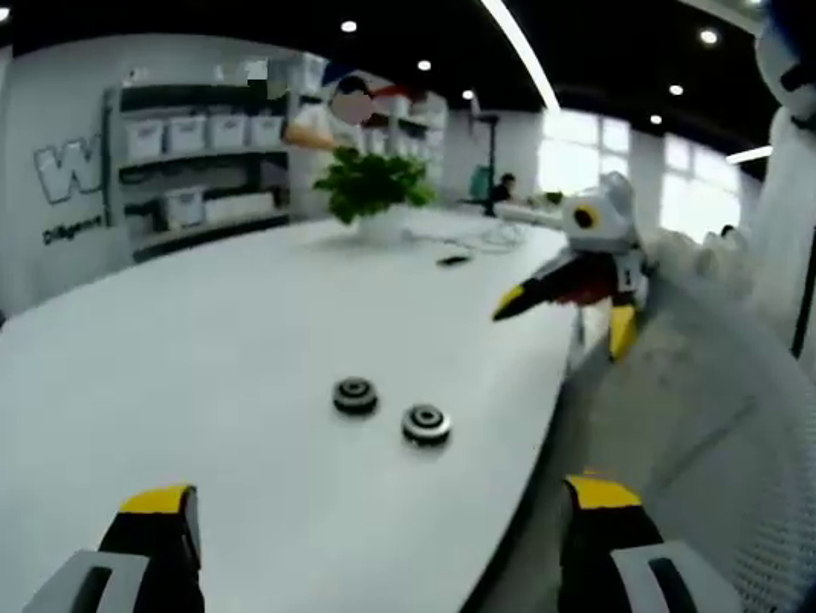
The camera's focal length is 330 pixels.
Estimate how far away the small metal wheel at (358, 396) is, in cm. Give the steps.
Physical size ≈ 4.0 cm
Edges: (333, 396), (376, 396)
Size in the image = 376 - 333 = 43 px
Distance from the camera = focal length × physical size / size in the image = 330 × 4.0 / 43 = 30.7 cm
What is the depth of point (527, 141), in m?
4.049
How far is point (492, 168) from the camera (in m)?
1.879
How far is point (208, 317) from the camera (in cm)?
49.9
